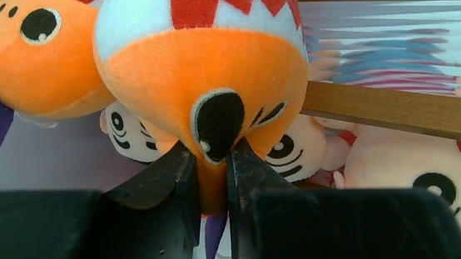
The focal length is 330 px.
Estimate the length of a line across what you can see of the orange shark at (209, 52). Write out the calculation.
True span ≈ 7.7 cm
Endpoints: (94, 52), (306, 52)
Span in the image = 306 - 94 = 212 px
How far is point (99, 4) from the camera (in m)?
0.20
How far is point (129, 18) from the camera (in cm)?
10.2
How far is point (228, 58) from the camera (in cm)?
10.0
